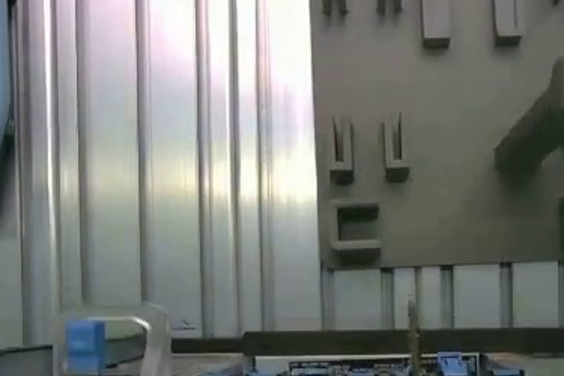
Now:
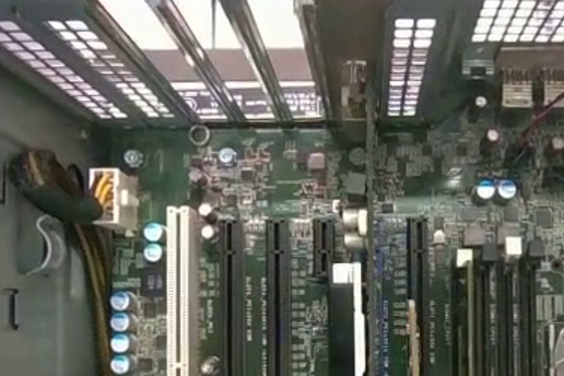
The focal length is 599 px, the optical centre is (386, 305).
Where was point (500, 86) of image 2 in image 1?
hidden
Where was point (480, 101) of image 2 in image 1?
out of view
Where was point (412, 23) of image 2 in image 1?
out of view
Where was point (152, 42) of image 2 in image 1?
out of view
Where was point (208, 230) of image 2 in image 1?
out of view
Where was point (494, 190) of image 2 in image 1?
out of view
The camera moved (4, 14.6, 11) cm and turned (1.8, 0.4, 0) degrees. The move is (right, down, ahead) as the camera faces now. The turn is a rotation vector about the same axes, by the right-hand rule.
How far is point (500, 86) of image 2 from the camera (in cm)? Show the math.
In image 1: hidden, so can't triangulate
Depth by eye ≈ 25.7 cm
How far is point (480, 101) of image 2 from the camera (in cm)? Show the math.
In image 1: out of view, so can't triangulate
Depth by eye ≈ 25.7 cm
